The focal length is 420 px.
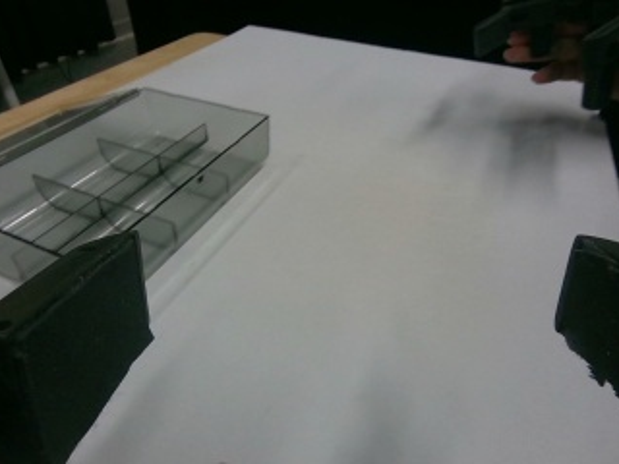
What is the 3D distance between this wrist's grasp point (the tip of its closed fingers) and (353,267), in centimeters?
15.5

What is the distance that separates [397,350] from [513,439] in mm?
65

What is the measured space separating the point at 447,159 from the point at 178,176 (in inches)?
8.98

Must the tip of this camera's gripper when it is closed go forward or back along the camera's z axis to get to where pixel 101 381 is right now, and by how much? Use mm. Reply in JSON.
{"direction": "back", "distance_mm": 41}

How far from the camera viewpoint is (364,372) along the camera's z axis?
0.211 m

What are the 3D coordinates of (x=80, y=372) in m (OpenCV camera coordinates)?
(-0.037, 0.023, 0.068)

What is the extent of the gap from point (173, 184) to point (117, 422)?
182mm

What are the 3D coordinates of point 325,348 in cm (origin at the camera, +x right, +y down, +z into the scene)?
(0.9, 6.1, 22.0)

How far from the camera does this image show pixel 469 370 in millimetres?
213

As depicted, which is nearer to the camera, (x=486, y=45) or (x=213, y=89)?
(x=486, y=45)

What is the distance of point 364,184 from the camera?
336mm

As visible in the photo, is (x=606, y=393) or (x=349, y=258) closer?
(x=606, y=393)

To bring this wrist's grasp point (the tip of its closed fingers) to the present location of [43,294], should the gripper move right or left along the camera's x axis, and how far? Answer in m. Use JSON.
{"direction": "left", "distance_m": 0.051}

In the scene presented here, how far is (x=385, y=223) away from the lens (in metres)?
0.301

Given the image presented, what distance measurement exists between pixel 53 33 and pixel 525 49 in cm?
187.9

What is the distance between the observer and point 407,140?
1.288ft

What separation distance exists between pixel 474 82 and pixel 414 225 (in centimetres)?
30.0

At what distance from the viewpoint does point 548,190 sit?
1.103ft

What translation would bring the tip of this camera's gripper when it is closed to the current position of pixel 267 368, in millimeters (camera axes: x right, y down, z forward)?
(-31, 61, 98)

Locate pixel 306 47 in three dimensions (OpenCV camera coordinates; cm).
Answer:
(-0.4, -26.2, 59.4)

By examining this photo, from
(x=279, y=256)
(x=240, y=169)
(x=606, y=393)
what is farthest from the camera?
(x=240, y=169)

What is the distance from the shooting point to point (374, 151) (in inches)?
14.77

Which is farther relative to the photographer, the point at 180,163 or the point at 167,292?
the point at 180,163

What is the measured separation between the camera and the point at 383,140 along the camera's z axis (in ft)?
1.286

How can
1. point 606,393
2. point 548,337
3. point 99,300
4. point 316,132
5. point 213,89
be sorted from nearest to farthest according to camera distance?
point 99,300 → point 606,393 → point 548,337 → point 316,132 → point 213,89

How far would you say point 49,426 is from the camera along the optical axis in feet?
0.201

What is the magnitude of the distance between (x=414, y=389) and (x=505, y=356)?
5.5 cm
